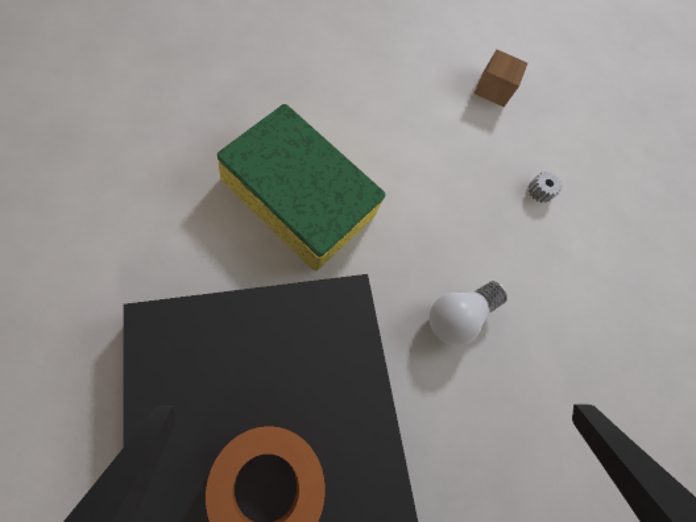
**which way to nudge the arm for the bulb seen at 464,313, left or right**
Right!

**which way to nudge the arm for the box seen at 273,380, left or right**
Left!

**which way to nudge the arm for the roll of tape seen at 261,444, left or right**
Left!

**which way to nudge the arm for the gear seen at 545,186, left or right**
Right!

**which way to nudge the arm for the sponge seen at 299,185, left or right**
Left!

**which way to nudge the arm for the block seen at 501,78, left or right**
Right!

